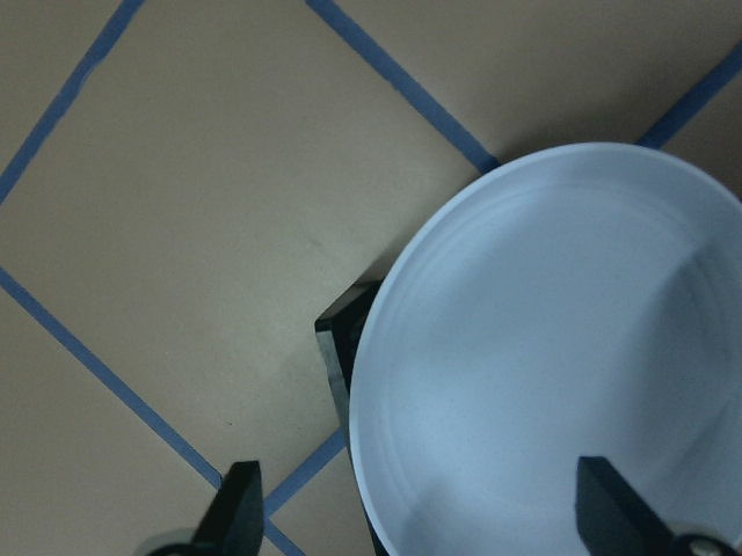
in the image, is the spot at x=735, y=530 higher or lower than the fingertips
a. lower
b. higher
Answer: a
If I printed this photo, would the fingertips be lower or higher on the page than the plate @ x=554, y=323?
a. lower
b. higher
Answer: a
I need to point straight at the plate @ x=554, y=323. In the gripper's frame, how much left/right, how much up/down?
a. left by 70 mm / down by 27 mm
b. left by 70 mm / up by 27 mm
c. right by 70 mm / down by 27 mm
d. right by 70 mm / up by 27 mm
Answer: d
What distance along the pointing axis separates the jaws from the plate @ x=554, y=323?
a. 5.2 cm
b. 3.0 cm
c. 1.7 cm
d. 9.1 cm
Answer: d
